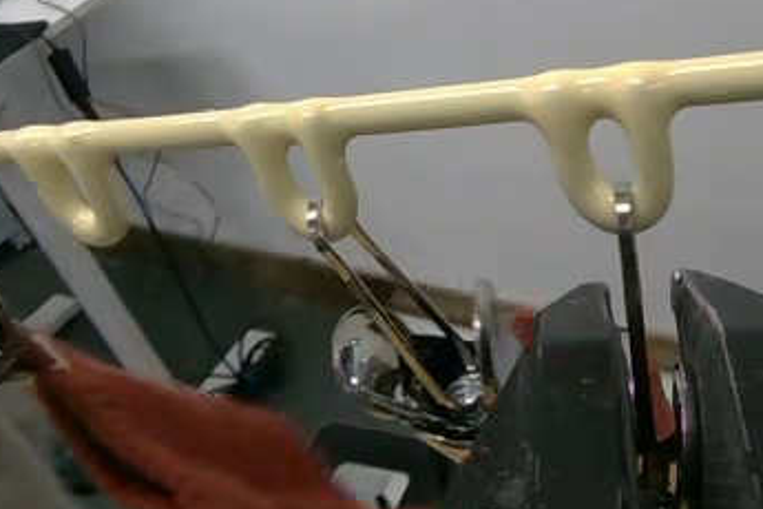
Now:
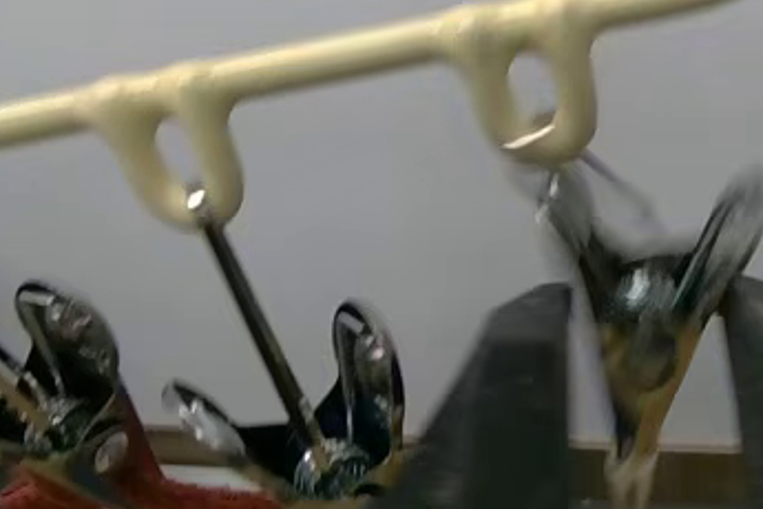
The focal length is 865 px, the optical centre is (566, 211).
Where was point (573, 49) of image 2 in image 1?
moved
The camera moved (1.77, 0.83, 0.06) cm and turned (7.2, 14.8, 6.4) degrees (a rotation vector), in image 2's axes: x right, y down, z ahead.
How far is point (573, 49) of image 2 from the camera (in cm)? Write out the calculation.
Same point in image 1: it moved, so can't triangulate
Depth by eye ≈ 11.4 cm
